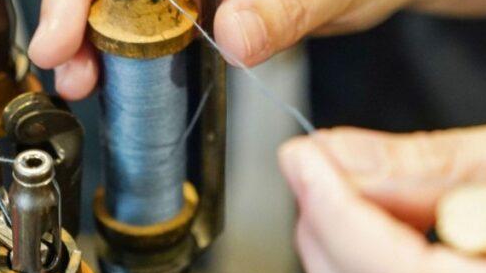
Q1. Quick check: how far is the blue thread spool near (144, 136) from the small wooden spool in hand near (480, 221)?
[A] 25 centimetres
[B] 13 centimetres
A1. B

